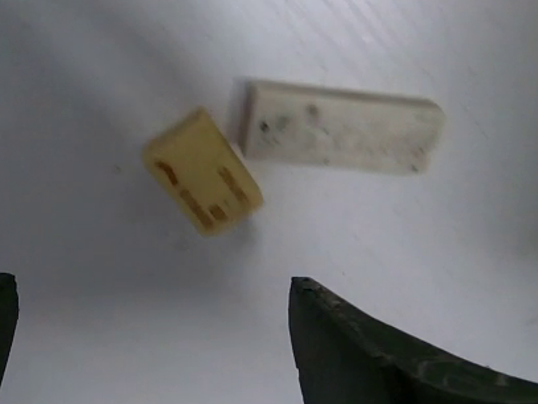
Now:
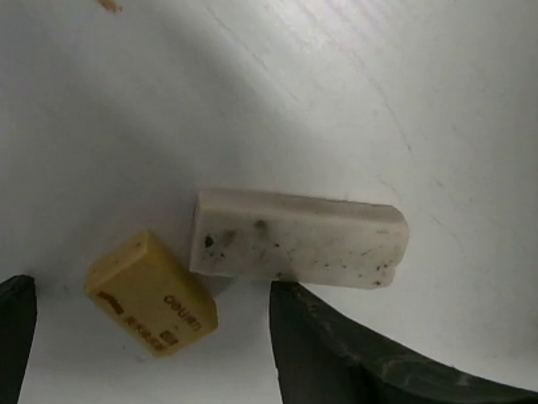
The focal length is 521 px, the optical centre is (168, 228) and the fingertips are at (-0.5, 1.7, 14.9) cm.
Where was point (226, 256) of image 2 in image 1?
[280, 142]
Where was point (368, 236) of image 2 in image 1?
[407, 120]
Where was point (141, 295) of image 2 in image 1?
[196, 167]
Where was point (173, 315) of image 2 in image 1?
[225, 189]
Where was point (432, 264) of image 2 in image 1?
[461, 156]
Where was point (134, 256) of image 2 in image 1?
[190, 128]
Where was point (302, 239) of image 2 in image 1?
[348, 124]
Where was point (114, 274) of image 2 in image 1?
[171, 146]
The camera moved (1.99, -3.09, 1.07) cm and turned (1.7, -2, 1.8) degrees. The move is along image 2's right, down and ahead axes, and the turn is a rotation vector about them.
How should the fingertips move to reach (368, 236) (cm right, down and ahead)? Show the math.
Match in image 1: (407, 120)
Lens distortion: small
Without the rotation = (407, 120) rotated by (-1.7, 2, -1.8) degrees = (425, 127)
Parallax in y = 127 - 236 = -109 px
Pixels from centre = 127 - 228 = -101 px
Depth = (focal length * move down - pixels from centre * move ahead) / parallax = (521 * (-3.09) - (-101) * 1.07) / (-109) = (-1609.89 - (-108.07)) / (-109) = -1501.82 / (-109) = 13.8 cm
Right of the camera = (x - centre x) * depth / focal length = (368 - 168) * 13.8 / 521 = 5.3 cm
Down from the camera = (y - centre y) * depth / focal length = (236 - 228) * 13.8 / 521 = 0.2 cm
From the fingertips = (right, down, depth) - fingertips = (5.3, 0.2, 13.8) - (-0.5, 1.7, 14.9) = (5.8, -1.5, -1.1) cm
Is that point where the fingertips would close? no
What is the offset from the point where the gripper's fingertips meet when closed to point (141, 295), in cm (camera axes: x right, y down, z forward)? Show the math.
Match in image 1: (196, 167)
Lens distortion: small
Without the rotation = (196, 167) rotated by (-1.7, 2, -1.8) degrees = (212, 181)
Parallax in y = 181 - 295 = -114 px
Pixels from centre = 181 - 228 = -47 px
Depth = (focal length * move down - pixels from centre * move ahead) / parallax = (521 * (-3.09) - (-47) * 1.07) / (-114) = (-1609.89 - (-50.29)) / (-114) = -1559.6 / (-114) = 13.7 cm
Right of the camera = (x - centre x) * depth / focal length = (141 - 168) * 13.7 / 521 = -0.7 cm
Down from the camera = (y - centre y) * depth / focal length = (295 - 228) * 13.7 / 521 = 1.8 cm
From the fingertips = (right, down, depth) - fingertips = (-0.7, 1.8, 13.7) - (-0.5, 1.7, 14.9) = (-0.2, 0.1, -1.2) cm
Is that point where the fingertips would close? yes
